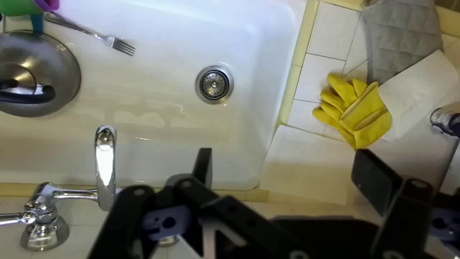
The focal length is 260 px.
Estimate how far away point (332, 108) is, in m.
0.565
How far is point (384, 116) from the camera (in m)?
0.549
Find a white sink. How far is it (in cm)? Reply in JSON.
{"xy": [151, 82], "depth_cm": 71.4}
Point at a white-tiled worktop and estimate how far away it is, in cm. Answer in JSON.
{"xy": [332, 32], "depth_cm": 54.9}
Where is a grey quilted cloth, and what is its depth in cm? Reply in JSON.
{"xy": [402, 32], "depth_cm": 54.9}
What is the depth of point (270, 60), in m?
0.666
